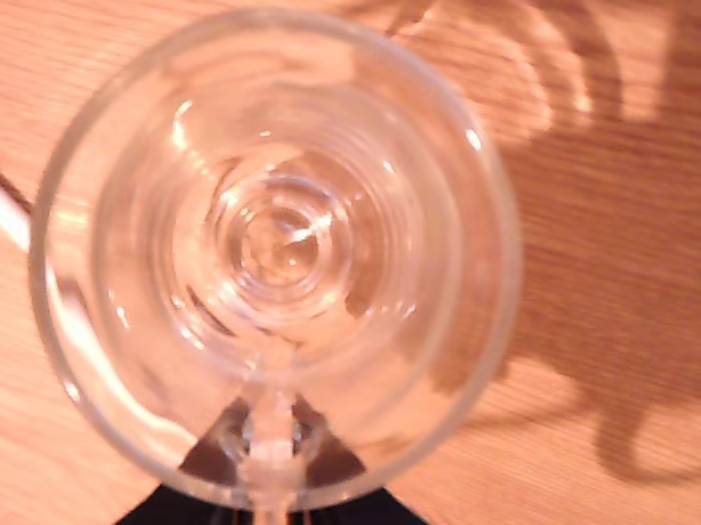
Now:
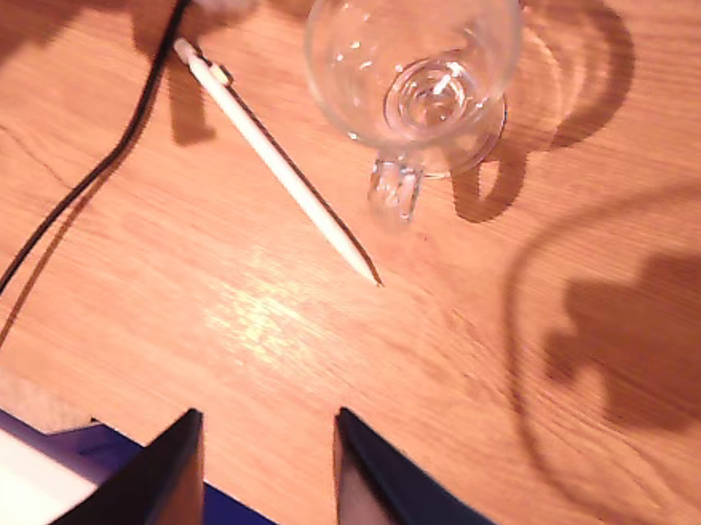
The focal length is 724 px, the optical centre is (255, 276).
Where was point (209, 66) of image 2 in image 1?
out of view
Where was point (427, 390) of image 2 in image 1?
out of view
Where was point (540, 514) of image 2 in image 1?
out of view
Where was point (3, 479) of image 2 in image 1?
out of view
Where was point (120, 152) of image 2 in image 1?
out of view
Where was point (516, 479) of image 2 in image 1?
out of view
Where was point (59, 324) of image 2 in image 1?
out of view
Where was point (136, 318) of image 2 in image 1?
out of view
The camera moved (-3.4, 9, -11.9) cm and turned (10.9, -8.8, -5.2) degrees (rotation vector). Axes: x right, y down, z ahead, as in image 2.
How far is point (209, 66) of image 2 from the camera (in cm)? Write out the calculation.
Match in image 1: out of view, so can't triangulate
Depth by eye ≈ 35.2 cm
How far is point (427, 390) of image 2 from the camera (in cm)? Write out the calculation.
Match in image 1: out of view, so can't triangulate
Depth by eye ≈ 32.3 cm
